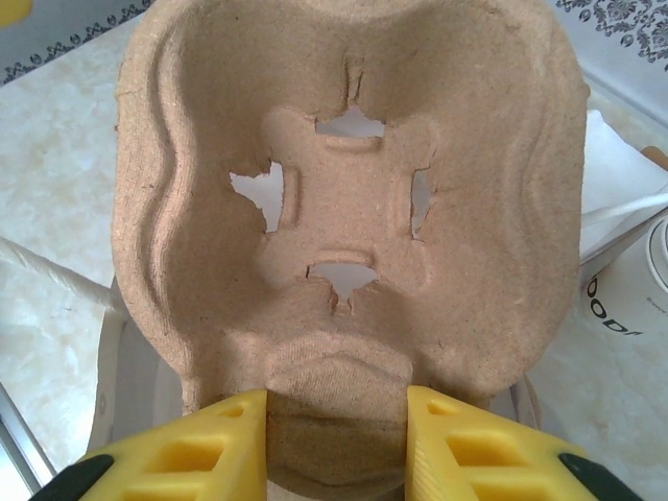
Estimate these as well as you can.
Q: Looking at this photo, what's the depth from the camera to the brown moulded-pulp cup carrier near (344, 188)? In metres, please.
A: 0.13 m
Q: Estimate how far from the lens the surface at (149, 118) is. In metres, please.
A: 0.09 m
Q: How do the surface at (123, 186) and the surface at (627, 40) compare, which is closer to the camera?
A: the surface at (123, 186)
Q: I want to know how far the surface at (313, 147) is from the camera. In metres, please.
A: 0.13 m
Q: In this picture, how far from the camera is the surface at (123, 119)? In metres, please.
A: 0.09 m
